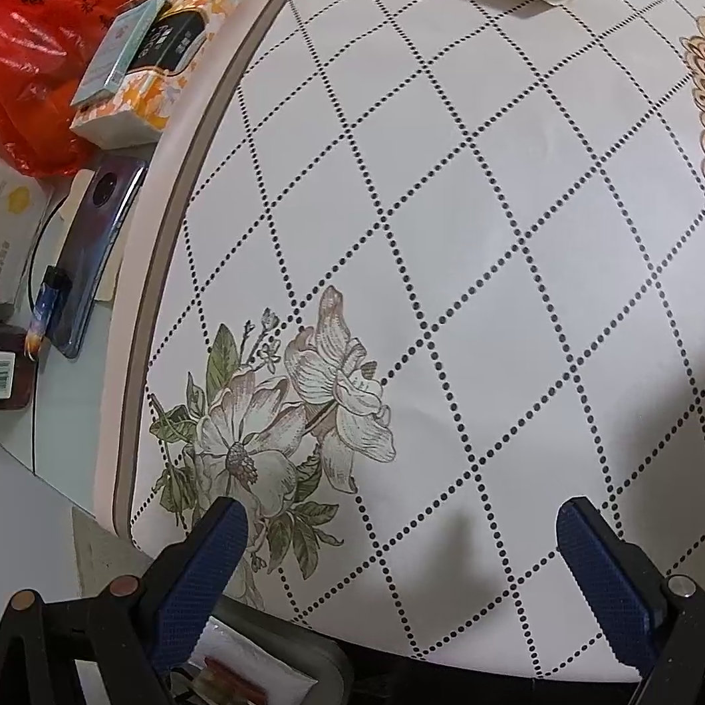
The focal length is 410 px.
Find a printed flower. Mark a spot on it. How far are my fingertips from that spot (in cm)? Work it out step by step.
Where the fingertips would meet: pixel (399, 491), depth ~ 13.1 cm
Printed flower: pixel (328, 368), depth ~ 20.0 cm
Ahead = object depth - fingertip depth = 20.0 - 13.1 = 6.9 cm
Right of the fingertips ~ -3.5 cm
Down from the fingertips ~ -4.3 cm
Straight-line distance = sqrt(ahead**2 + right**2 + down**2) = sqrt(6.9**2 + (-3.5)**2 + (-4.3)**2) = 8.9 cm
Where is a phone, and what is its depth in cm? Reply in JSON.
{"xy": [114, 185], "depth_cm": 23.2}
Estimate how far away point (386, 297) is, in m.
0.20
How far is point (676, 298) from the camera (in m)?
0.17
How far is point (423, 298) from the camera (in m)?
0.19
